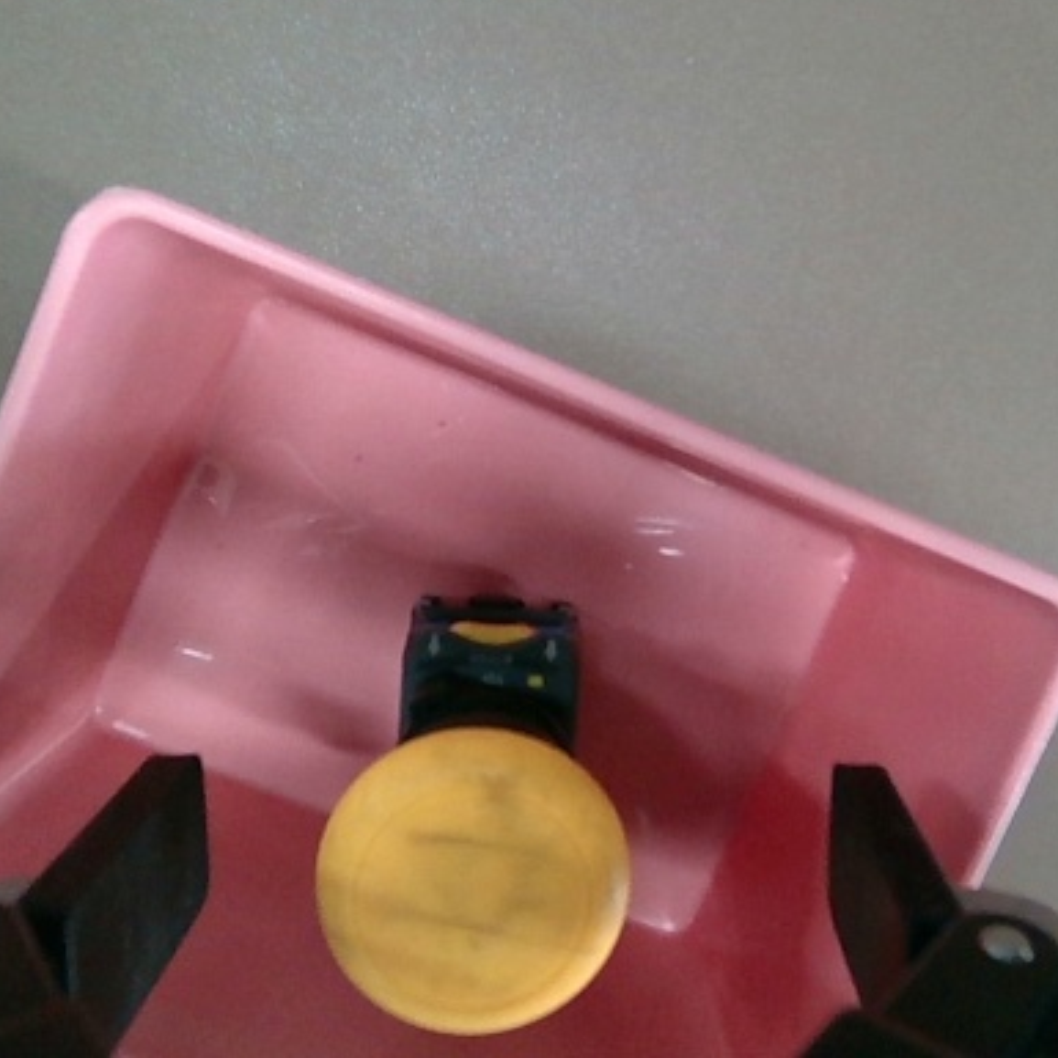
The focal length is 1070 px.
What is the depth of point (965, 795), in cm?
15.6
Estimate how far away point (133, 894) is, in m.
0.13
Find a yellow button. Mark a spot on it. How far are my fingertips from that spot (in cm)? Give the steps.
Where the fingertips would meet: pixel (527, 790), depth ~ 16.4 cm
Yellow button: pixel (476, 867), depth ~ 12.6 cm
Forward = object depth - fingertip depth = 12.6 - 16.4 = -3.8 cm
Right of the fingertips ~ -0.4 cm
Down from the fingertips ~ -0.5 cm
Distance = sqrt(forward**2 + right**2 + down**2) = sqrt((-3.8)**2 + (-0.4)**2 + (-0.5)**2) = 3.9 cm
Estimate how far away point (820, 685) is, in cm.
20.7
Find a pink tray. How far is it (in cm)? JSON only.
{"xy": [42, 430], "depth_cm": 13.6}
